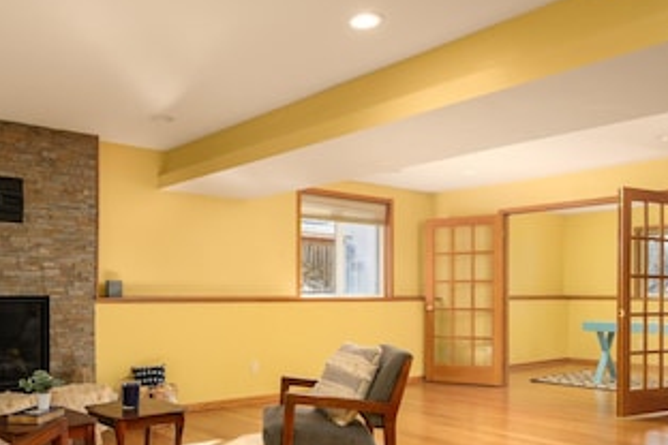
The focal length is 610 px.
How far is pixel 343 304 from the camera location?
24.1 ft

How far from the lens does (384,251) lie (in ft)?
27.1

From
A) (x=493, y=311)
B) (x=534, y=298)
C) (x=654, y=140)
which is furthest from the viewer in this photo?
(x=534, y=298)

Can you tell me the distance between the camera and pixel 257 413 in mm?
5678

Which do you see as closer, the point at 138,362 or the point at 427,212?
the point at 138,362

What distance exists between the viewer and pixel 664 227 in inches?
267

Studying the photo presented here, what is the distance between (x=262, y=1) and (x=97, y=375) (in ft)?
11.9

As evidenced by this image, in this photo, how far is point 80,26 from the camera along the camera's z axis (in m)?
3.23

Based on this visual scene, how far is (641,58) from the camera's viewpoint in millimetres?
3034

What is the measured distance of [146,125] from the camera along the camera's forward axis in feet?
16.5

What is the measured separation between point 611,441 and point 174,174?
430cm

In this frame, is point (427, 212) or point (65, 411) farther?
point (427, 212)

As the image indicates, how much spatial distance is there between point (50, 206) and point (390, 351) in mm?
3331

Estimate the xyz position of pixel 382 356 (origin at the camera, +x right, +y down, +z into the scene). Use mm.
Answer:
(247, 744, 3384)

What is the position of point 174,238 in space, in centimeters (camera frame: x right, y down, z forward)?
(-161, 17, 596)

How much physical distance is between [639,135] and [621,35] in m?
3.34

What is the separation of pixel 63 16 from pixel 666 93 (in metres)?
3.09

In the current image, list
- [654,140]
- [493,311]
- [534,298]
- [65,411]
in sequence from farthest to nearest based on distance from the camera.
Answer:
[534,298] → [493,311] → [654,140] → [65,411]

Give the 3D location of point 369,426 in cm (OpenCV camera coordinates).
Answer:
(18, 110, 325)

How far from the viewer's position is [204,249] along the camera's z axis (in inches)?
244

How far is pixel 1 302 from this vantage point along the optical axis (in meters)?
4.67

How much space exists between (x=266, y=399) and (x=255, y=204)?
6.91 feet

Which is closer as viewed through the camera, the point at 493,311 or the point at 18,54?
the point at 18,54
